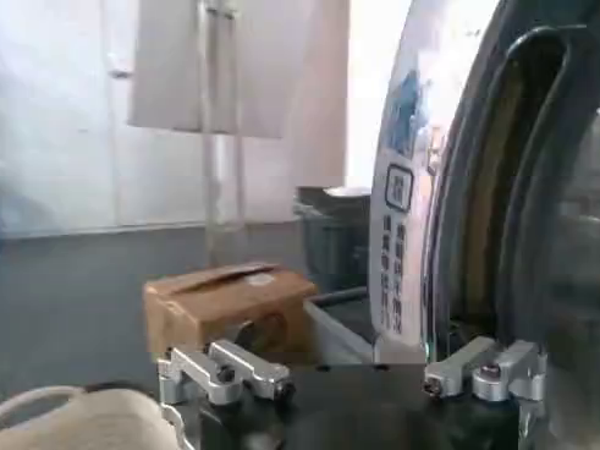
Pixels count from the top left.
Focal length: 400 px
How far off is pixel [539, 318] from whoever took this picture, in cm?
20.2 centimetres
Please report the distance between the lens and pixel [540, 224]. I need it in cm.
19.5 centimetres
what is distance of pixel [493, 317] to the camera
I need it in cm.
20.1 centimetres
Tell me the distance from the camera to pixel [576, 197]. I need it in cm.
19.4 centimetres
Depth reading at pixel [510, 323], in cm?
20.1 centimetres
Estimate the distance that separates pixel [539, 318] and pixel [510, 323]. I need it in cm.
1.7 centimetres
